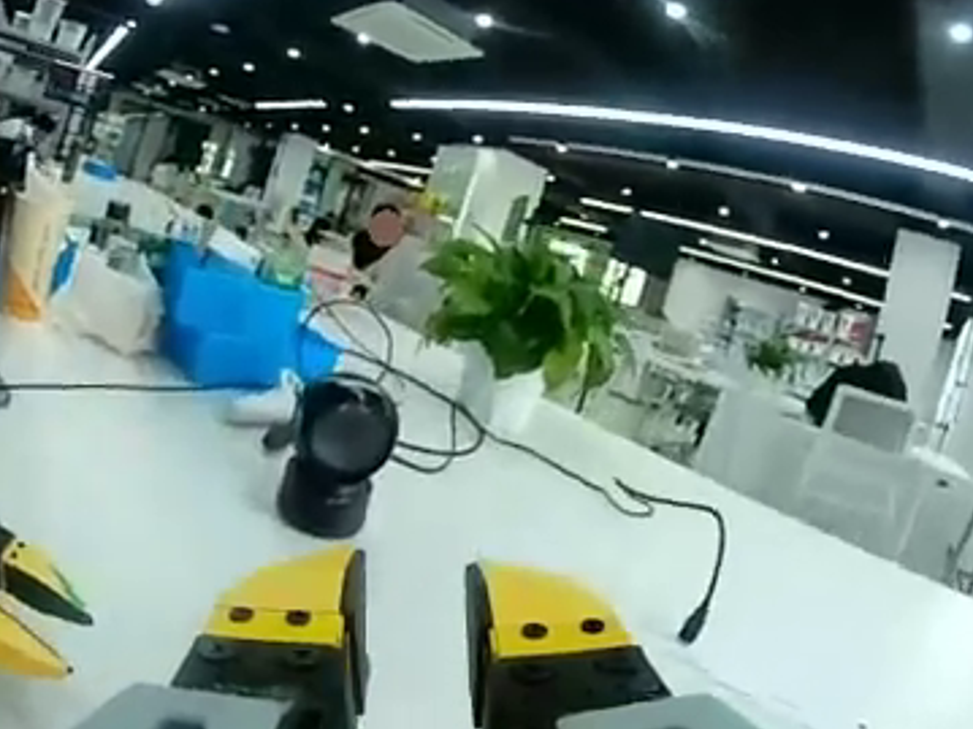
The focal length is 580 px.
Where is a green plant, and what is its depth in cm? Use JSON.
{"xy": [521, 302], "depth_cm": 85.9}
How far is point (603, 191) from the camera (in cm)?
523.6
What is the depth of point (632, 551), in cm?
57.8
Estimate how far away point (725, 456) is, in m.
1.143
